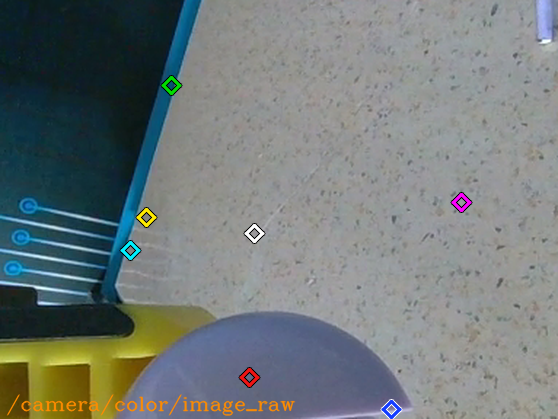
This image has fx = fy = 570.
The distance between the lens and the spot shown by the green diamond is 660 millimetres.
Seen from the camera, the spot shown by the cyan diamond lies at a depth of 613 millimetres.
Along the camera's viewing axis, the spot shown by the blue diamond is 82 millimetres out.
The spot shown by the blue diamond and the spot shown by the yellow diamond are 533 millimetres apart.
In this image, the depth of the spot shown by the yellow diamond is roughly 594 millimetres.
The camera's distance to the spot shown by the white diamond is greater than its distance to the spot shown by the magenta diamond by 153 millimetres.
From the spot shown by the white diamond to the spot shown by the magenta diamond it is 181 millimetres.
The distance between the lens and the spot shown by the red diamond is 82 millimetres.
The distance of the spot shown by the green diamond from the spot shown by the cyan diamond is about 189 millimetres.
